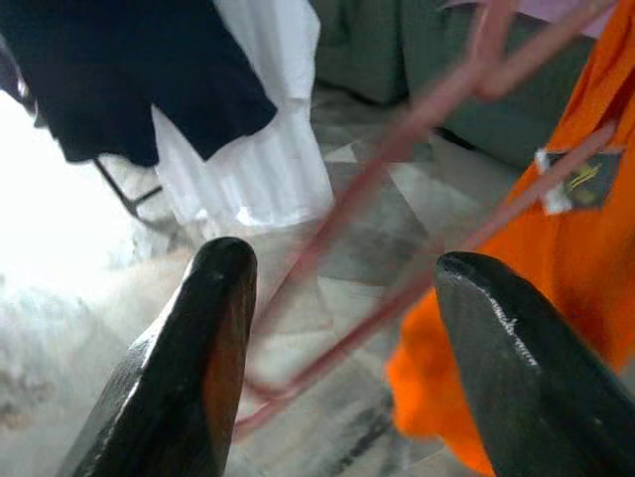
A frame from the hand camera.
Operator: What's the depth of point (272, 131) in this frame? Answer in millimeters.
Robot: 855 millimeters
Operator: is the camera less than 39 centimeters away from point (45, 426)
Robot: no
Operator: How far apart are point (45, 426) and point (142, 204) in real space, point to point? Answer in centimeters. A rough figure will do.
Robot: 64 centimeters
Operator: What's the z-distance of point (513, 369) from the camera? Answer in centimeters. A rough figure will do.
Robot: 7 centimeters
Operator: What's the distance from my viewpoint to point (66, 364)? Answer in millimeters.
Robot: 907 millimeters
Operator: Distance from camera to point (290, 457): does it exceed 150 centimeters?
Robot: no
